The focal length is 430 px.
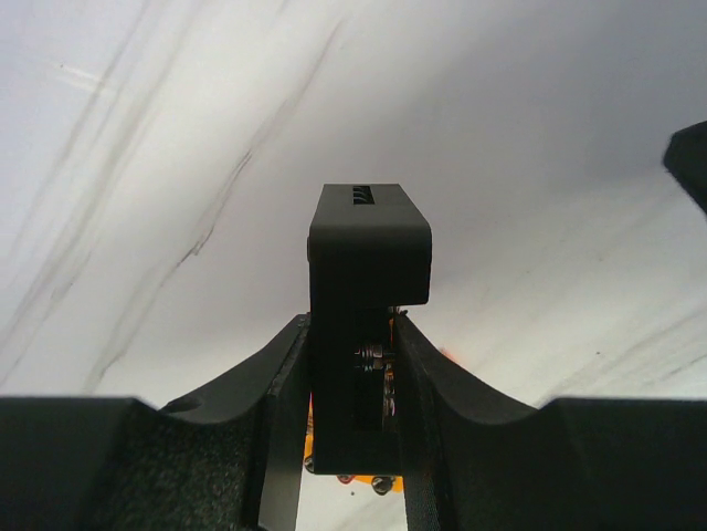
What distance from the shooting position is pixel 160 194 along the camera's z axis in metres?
0.358

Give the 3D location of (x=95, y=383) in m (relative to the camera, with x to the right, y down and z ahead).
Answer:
(-0.252, 0.113, 0.419)

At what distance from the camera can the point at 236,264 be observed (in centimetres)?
32.1

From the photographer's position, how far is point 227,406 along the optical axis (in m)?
0.072

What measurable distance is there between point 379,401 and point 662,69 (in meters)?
0.195

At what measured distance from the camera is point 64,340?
44.2 centimetres

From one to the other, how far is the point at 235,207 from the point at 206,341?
0.109 meters

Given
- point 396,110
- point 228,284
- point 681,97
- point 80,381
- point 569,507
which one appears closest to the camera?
point 569,507

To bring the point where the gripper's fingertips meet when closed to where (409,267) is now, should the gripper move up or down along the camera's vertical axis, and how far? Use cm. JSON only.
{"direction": "up", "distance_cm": 1.8}

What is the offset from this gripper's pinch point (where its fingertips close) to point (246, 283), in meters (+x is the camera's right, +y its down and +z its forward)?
(-0.072, -0.006, 0.167)

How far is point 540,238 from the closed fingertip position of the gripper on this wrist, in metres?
0.129

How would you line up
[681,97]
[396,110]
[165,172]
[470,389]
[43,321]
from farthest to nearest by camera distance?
[43,321], [165,172], [396,110], [681,97], [470,389]

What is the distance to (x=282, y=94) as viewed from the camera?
11.58 inches

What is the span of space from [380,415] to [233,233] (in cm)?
22.2

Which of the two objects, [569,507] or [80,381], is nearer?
[569,507]

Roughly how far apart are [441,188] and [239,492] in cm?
21.0

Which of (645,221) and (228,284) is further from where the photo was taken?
(228,284)

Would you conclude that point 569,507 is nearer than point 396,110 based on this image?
Yes

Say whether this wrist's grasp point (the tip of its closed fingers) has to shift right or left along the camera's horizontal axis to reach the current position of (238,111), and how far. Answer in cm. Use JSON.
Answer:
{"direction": "left", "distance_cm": 7.8}

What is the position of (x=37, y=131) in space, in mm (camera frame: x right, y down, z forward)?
(-329, -141, 444)

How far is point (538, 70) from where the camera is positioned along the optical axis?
218 mm

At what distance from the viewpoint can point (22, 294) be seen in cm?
47.9

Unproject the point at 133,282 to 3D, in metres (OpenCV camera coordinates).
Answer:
(-0.196, 0.014, 0.382)

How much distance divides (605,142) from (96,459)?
235 mm

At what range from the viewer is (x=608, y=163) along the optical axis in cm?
20.5

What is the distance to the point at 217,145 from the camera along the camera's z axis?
12.79 inches

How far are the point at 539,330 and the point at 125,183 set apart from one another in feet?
1.160
